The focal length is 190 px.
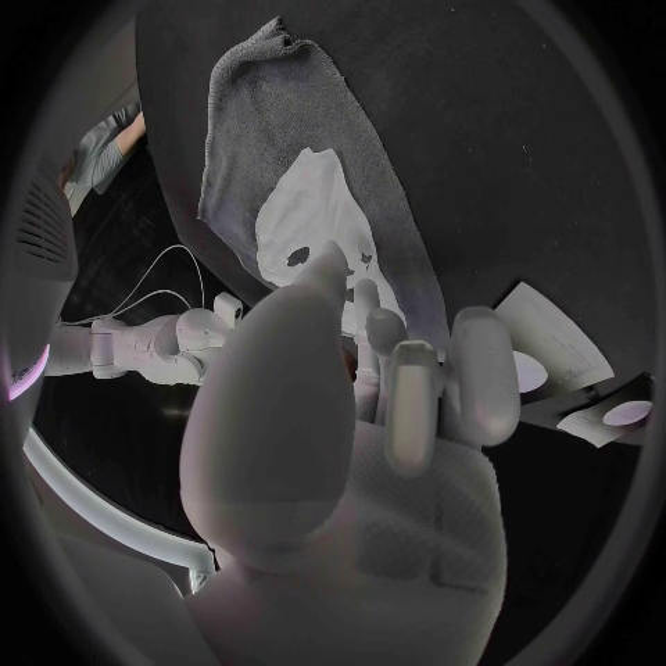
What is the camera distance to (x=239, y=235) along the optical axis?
0.248 m

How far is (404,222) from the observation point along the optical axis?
0.419ft

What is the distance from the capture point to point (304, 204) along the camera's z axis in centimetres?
15.7

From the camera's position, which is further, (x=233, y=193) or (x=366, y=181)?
(x=233, y=193)

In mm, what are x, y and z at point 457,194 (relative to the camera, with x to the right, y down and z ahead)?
(79, -73, 94)

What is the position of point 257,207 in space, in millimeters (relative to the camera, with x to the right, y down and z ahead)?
(-88, -116, 186)

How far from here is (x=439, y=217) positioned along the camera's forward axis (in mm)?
112

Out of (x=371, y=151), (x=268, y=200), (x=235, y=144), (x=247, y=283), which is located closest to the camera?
(x=371, y=151)

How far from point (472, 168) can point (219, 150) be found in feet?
0.724

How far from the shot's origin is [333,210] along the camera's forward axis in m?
0.149

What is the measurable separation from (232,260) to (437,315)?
1.240 ft

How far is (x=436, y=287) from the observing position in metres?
0.157

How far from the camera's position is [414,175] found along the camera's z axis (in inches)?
3.94

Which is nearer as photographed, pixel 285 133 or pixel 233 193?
pixel 285 133

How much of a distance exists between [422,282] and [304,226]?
0.124m

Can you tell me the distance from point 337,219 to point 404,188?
0.210ft

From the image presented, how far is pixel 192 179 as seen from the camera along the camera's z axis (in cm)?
19.5

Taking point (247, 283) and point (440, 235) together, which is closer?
point (440, 235)

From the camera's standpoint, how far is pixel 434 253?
13.4 centimetres

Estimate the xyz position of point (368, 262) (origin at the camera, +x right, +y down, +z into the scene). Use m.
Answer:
(0.033, -0.056, 0.177)

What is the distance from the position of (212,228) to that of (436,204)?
332 millimetres

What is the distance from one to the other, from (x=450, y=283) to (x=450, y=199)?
6.5cm

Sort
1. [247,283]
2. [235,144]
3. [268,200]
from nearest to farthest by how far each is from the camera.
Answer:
1. [235,144]
2. [268,200]
3. [247,283]
